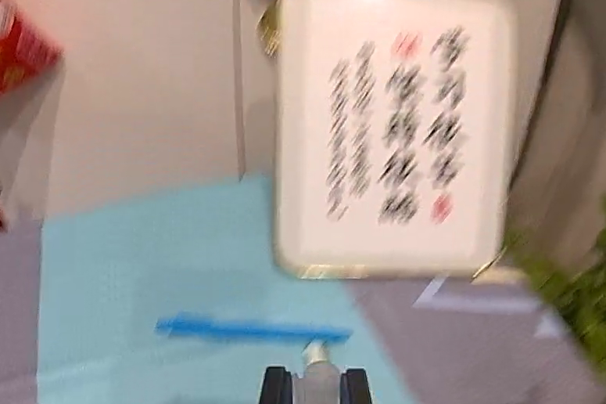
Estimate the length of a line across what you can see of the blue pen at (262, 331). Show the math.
Actual size ~ 14.2 cm
Edges: (157, 322), (347, 339)
Size in pixels = sqrt((347 - 157)**2 + (339 - 322)**2) = 191 px
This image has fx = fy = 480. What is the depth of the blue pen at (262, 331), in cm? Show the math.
Distance = focal length * actual size / size in pixels = 480 * 14.2 / 191 = 35.7 cm
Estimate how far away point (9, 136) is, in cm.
54.1
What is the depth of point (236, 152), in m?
0.692
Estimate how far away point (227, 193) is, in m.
0.478
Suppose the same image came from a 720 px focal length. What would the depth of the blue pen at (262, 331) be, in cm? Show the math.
Distance = focal length * actual size / size in pixels = 720 * 14.2 / 191 = 53.5 cm
